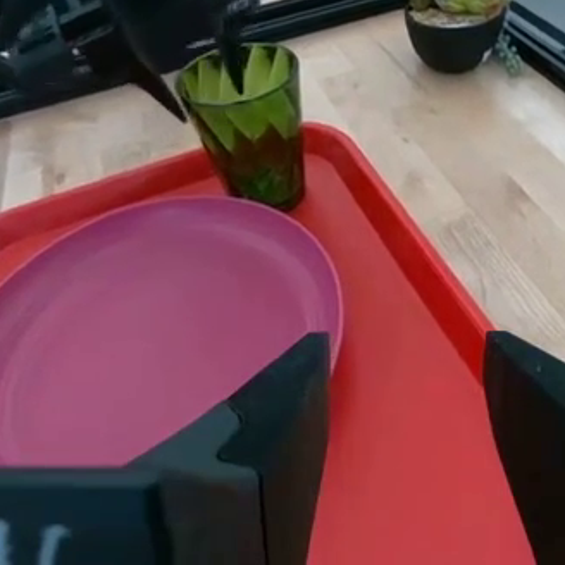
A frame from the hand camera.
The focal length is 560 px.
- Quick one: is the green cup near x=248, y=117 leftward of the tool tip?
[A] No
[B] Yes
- [B]
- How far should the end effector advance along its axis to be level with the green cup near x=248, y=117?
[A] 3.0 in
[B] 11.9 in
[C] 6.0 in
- [B]
